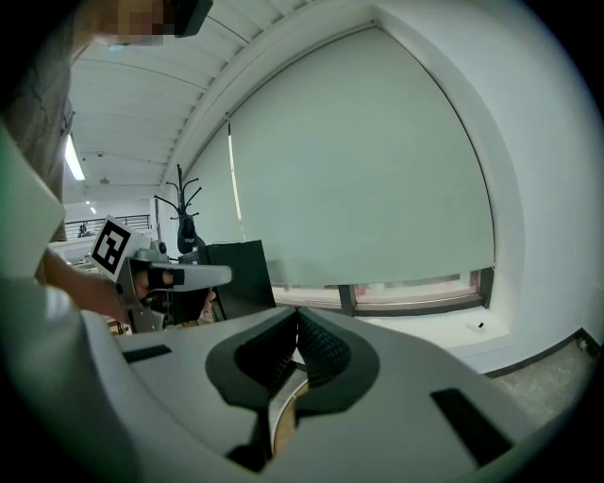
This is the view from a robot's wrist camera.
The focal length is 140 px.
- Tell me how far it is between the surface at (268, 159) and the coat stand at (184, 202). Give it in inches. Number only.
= 29.3
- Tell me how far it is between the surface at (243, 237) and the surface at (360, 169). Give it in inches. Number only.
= 43.5
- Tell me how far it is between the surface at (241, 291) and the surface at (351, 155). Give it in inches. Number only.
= 37.5
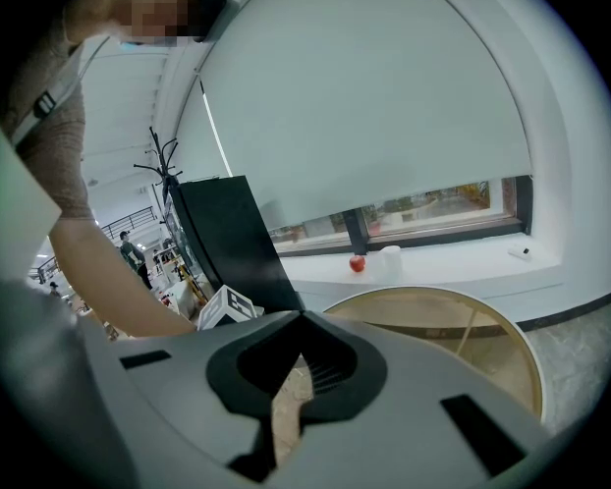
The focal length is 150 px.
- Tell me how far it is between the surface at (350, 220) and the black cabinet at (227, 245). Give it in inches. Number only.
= 24.8
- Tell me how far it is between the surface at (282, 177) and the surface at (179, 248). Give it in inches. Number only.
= 29.5
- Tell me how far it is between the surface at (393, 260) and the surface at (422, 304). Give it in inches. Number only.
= 8.9
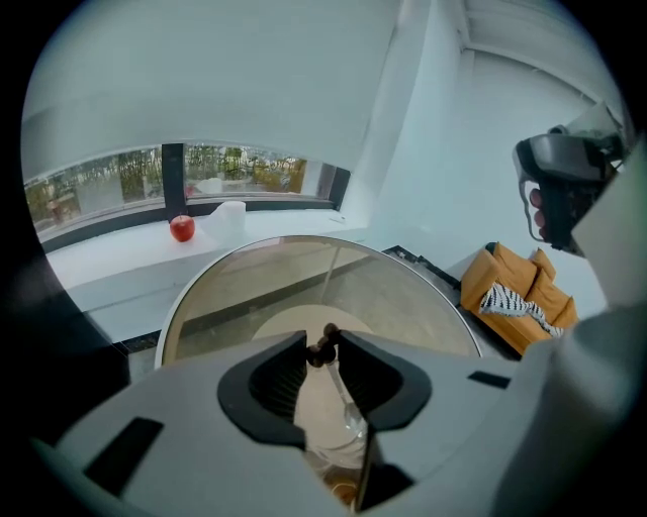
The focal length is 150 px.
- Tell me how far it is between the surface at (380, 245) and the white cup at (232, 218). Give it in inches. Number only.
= 45.5
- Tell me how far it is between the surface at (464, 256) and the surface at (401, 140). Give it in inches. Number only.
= 56.6
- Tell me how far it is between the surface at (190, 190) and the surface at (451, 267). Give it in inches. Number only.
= 90.5
